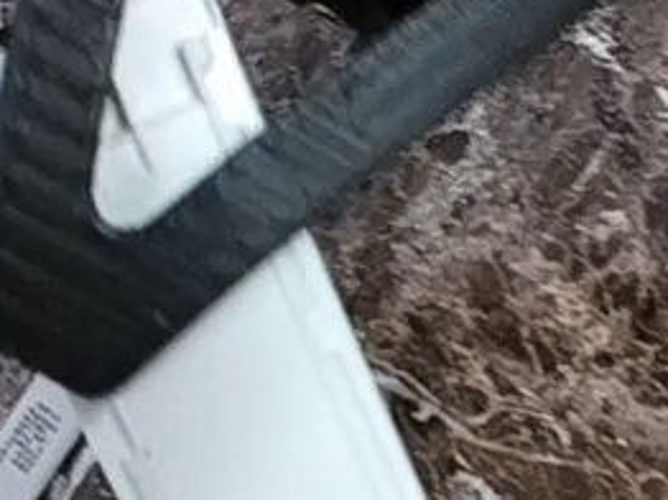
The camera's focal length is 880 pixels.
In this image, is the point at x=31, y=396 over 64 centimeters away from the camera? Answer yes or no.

no

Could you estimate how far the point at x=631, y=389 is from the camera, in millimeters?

approx. 270 millimeters

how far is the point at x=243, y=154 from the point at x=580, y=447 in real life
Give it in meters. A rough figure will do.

approx. 0.22 meters

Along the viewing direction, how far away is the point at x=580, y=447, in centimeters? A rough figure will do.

approx. 26 centimeters

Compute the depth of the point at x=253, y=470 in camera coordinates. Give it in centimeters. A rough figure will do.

approx. 9 centimeters

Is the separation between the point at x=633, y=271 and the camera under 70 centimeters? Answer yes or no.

yes

